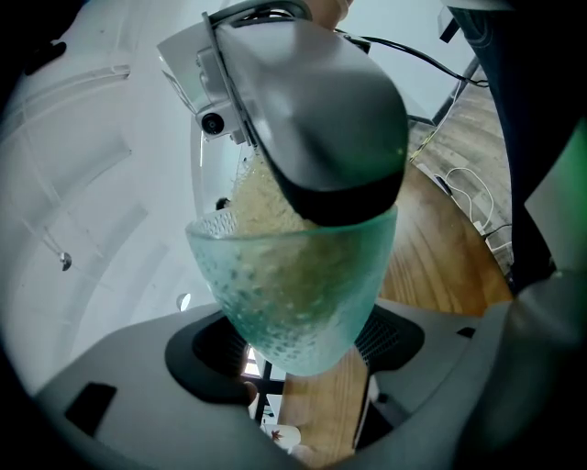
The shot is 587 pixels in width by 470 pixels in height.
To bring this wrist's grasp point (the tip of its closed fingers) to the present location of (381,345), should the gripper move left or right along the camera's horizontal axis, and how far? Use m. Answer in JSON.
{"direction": "right", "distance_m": 0.034}

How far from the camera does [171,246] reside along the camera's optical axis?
9.335ft

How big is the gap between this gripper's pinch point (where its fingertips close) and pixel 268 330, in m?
0.07

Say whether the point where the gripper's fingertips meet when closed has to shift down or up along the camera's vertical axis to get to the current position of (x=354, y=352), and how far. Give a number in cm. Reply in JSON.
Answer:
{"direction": "down", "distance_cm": 18.6}

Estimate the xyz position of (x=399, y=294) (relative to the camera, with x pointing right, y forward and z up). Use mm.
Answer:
(178, 192, -106)

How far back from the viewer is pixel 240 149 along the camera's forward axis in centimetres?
299.6

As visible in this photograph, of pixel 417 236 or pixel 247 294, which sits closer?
pixel 247 294

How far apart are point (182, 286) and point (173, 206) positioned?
2.93 meters

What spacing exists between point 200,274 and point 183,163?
12.282 ft

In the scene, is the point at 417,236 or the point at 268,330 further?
the point at 417,236

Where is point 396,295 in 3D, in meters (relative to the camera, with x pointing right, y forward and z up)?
(0.176, 0.196, -0.109)

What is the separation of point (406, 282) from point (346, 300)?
23.1cm

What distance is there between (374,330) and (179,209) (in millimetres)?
2821

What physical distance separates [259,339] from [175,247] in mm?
4138

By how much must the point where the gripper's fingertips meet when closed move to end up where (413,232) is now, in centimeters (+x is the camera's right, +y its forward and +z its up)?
(21.2, 10.2, 5.3)

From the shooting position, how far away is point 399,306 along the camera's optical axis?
53mm

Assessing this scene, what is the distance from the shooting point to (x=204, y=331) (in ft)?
0.13

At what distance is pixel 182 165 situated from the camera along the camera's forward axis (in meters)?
1.39

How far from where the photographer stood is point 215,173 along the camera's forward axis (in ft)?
11.18

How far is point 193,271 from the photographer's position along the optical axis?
3.70 metres

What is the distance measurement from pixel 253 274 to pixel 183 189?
2.38 m

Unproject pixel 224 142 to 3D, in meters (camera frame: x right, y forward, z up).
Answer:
(-1.750, 2.851, 2.220)

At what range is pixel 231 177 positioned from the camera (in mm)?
3546

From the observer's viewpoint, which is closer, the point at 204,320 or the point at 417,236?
the point at 204,320

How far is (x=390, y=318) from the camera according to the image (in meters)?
0.05
